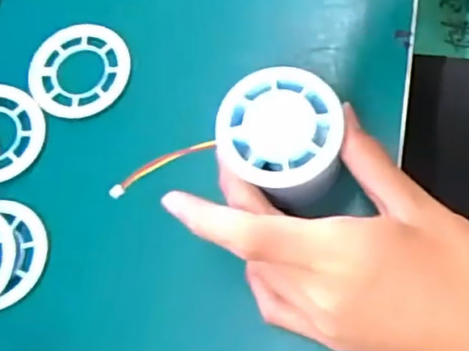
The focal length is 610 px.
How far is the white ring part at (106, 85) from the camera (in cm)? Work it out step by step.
Edge pixels: (27, 72), (130, 72)
Physical size ≈ 5.9 cm
Apparent size = 130 - 27 = 103 px
Distance = focal length × physical size / apparent size = 610 × 5.9 / 103 = 34.9 cm
